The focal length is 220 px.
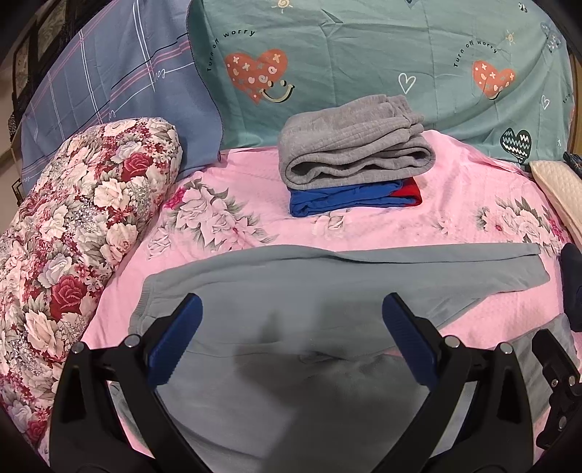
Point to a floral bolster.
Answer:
(72, 237)

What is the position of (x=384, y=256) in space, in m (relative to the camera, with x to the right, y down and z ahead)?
(0.119, 0.033, 0.266)

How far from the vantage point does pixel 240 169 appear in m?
0.461

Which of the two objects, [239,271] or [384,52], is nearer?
[239,271]

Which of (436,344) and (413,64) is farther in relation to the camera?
(413,64)

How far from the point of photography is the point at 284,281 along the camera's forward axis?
26.1 cm

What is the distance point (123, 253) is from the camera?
1.050 feet

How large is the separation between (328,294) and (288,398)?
12.5 cm

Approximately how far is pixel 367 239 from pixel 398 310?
214 mm

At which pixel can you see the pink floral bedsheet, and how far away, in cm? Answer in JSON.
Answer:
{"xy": [399, 225], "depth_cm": 30.7}

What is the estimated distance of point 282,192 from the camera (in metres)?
0.392

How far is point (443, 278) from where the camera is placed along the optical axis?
0.760ft

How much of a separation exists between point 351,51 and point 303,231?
1.281 feet

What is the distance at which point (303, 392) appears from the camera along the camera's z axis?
161 mm

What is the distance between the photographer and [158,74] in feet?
1.266

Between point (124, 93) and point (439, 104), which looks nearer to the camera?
point (439, 104)

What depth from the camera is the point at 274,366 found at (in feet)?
0.590

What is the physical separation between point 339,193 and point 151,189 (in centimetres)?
35.6

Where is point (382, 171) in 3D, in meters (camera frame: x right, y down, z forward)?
(0.138, -0.089, 0.310)
